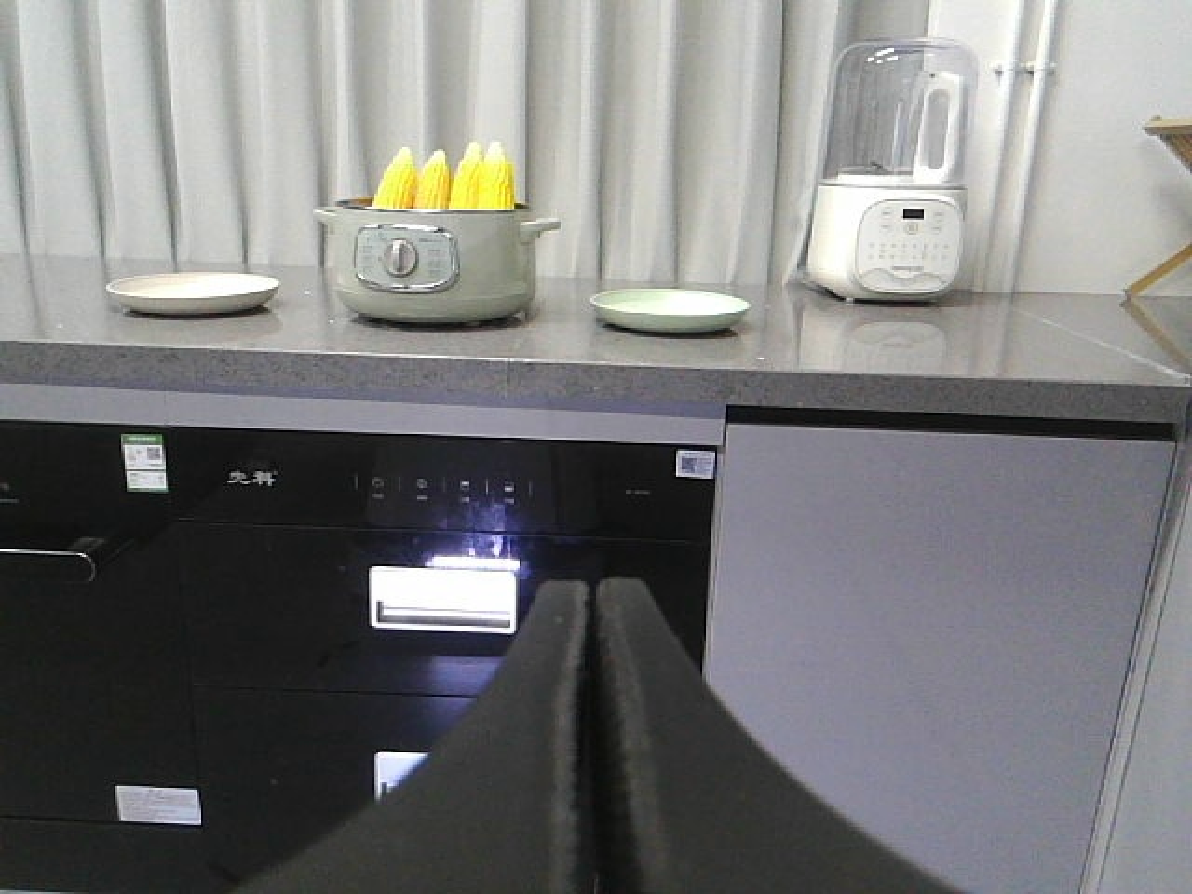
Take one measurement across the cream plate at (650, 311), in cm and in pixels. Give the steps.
Real span: about 17.9 cm
Edge pixels: (596, 311), (747, 311)
Span in the image = 747 - 596 = 151 px
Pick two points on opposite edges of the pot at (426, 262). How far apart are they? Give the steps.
Real span: about 23.6 cm
Edge pixels: (331, 258), (532, 268)
Span in the image = sqrt((532 - 331)^2 + (268 - 258)^2) = 201 px
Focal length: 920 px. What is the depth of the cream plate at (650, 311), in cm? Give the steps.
Depth = focal length * real span / span in the image = 920 * 17.9 / 151 = 109.1 cm
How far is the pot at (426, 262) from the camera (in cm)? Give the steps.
Depth = focal length * real span / span in the image = 920 * 23.6 / 201 = 108.0 cm
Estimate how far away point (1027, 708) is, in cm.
104.4
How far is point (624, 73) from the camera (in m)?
1.479
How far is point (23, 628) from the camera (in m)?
1.056
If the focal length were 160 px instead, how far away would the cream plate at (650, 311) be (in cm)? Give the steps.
Depth = focal length * real span / span in the image = 160 * 17.9 / 151 = 19.0 cm
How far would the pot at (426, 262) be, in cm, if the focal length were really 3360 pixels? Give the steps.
Depth = focal length * real span / span in the image = 3360 * 23.6 / 201 = 394.5 cm
